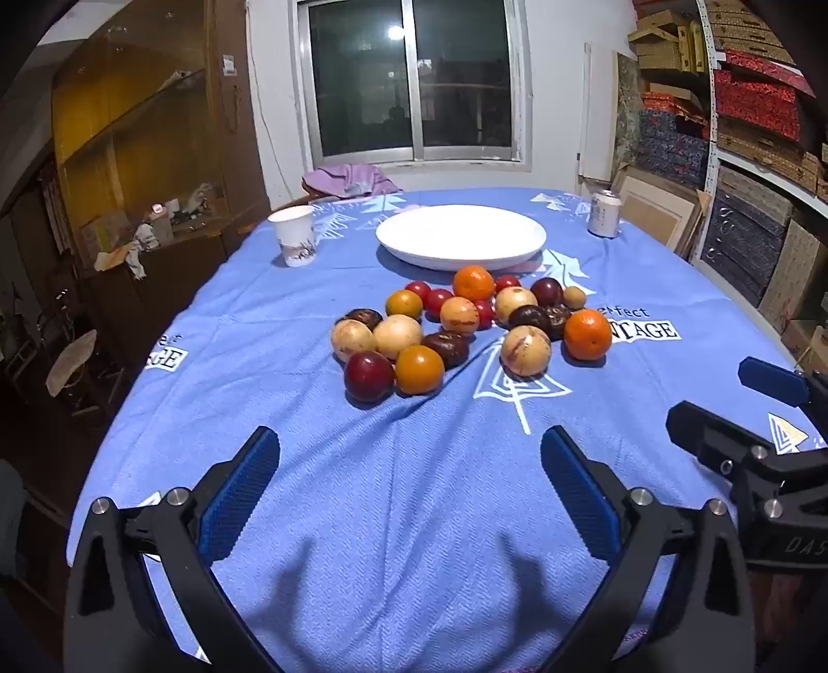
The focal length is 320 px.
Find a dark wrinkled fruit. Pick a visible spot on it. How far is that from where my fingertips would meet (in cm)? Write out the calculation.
Where the fingertips would meet: at (408, 424), depth ≈ 13.1 cm
Dark wrinkled fruit: at (449, 344), depth ≈ 26.5 cm
Forward = object depth − fingertip depth = 26.5 − 13.1 = 13.4 cm
Right of the fingertips ≈ 3.4 cm
Down from the fingertips ≈ -3.2 cm
Total distance = √(forward² + right² + down²) = √(13.4² + 3.4² + (-3.2)²) = 14.2 cm
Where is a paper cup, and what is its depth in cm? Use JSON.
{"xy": [291, 223], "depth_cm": 42.2}
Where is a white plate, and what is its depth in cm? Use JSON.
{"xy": [435, 237], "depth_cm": 50.0}
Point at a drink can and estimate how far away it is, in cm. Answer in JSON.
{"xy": [605, 211], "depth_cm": 48.4}
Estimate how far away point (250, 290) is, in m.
0.405
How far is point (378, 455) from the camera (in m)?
0.207
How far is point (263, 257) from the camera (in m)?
0.510
